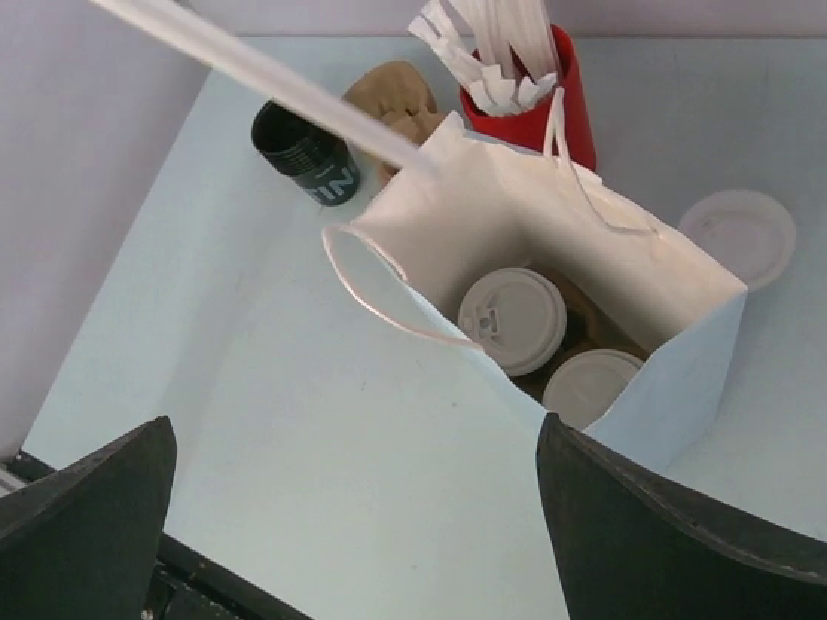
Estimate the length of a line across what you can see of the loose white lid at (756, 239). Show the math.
Physical span ≈ 9.0 cm
Edge pixels: (706, 197), (787, 265)
Span in pixels = √((787 − 706)² + (265 − 197)²) = 106 px
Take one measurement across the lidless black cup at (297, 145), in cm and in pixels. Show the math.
Physical span ≈ 14.5 cm
Edge pixels: (256, 113), (356, 191)
Span in pixels = √((356 − 256)² + (191 − 113)²) = 127 px
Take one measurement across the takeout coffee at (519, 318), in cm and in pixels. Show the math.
Physical span ≈ 8.8 cm
Edge pixels: (480, 279), (554, 353)
Span in pixels = √((554 − 480)² + (353 − 279)²) = 105 px
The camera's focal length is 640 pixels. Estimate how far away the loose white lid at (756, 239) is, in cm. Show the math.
Depth = focal length × physical span ÷ span in pixels = 640 × 9.0 ÷ 106 = 54.3 cm
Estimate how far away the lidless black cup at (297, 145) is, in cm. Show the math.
Depth = focal length × physical span ÷ span in pixels = 640 × 14.5 ÷ 127 = 73.1 cm
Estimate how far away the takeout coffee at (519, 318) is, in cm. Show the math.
Depth = focal length × physical span ÷ span in pixels = 640 × 8.8 ÷ 105 = 53.6 cm
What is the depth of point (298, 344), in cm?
75.4
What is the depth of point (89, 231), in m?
0.968
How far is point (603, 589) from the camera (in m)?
0.108
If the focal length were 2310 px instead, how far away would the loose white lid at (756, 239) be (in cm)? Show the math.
Depth = focal length × physical span ÷ span in pixels = 2310 × 9.0 ÷ 106 = 196.1 cm
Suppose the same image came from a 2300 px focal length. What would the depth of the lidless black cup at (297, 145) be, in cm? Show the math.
Depth = focal length × physical span ÷ span in pixels = 2300 × 14.5 ÷ 127 = 262.6 cm
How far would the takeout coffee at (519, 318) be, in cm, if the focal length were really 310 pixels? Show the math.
Depth = focal length × physical span ÷ span in pixels = 310 × 8.8 ÷ 105 = 26.0 cm
